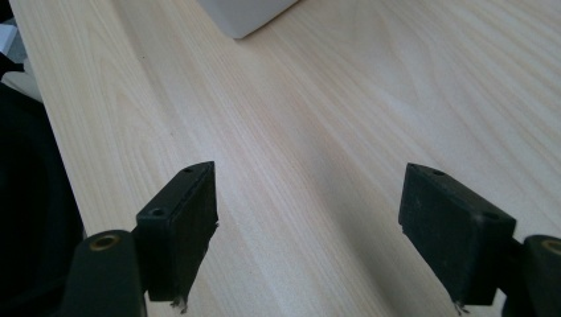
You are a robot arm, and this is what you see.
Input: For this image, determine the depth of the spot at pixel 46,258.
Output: 28.0 cm.
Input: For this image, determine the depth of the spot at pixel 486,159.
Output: 15.4 cm.
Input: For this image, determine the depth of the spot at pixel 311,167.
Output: 17.8 cm.
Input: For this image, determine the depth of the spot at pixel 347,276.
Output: 15.9 cm.
